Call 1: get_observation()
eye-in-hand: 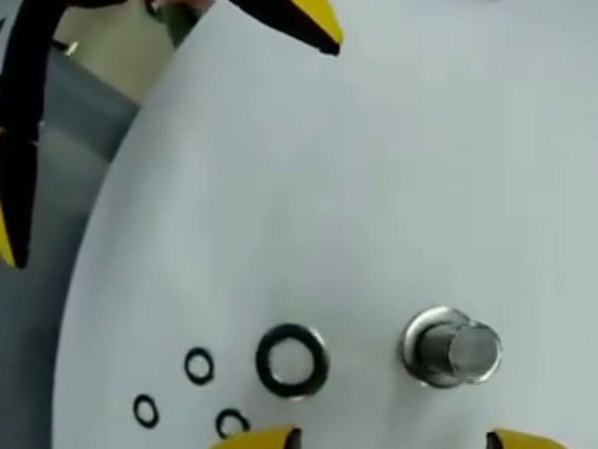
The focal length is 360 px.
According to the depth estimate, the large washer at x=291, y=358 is sixteen centimetres from the camera.
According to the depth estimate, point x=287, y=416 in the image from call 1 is fifteen centimetres from the camera.
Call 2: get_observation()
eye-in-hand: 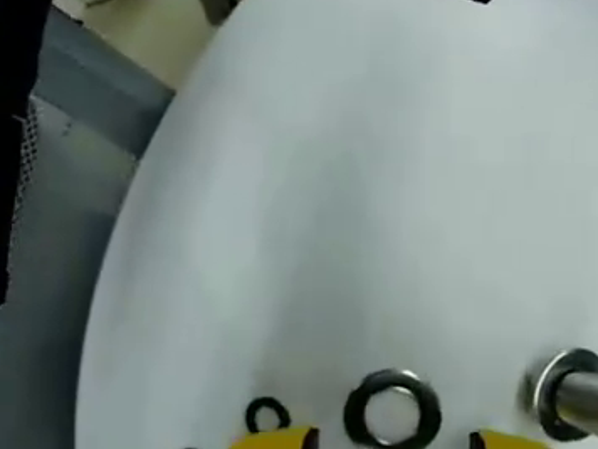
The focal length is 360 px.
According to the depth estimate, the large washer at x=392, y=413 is twelve centimetres from the camera.
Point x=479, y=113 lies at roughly fourteen centimetres from the camera.
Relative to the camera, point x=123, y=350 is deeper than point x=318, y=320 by two centimetres.
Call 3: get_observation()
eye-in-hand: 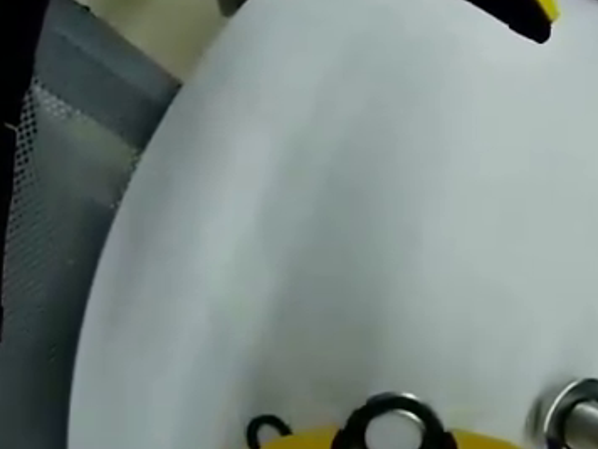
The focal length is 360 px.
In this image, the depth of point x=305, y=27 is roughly eighteen centimetres.
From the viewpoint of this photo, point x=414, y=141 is fourteen centimetres away.
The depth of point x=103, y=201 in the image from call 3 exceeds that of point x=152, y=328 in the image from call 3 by four centimetres.
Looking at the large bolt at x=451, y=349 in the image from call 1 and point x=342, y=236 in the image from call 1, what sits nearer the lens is the large bolt at x=451, y=349 in the image from call 1.
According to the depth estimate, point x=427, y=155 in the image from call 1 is eighteen centimetres from the camera.
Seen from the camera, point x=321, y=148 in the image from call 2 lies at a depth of sixteen centimetres.
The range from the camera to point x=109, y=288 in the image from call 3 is sixteen centimetres.
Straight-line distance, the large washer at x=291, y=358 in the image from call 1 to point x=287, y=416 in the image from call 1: three centimetres.
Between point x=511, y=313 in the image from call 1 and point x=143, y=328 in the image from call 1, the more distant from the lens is point x=143, y=328 in the image from call 1.
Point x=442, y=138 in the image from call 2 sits fourteen centimetres from the camera.
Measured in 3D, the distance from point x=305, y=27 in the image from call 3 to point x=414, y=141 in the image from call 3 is ten centimetres.
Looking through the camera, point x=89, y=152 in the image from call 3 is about seventeen centimetres away.
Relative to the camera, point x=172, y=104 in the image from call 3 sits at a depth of eighteen centimetres.
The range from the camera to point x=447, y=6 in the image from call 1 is twenty-two centimetres.
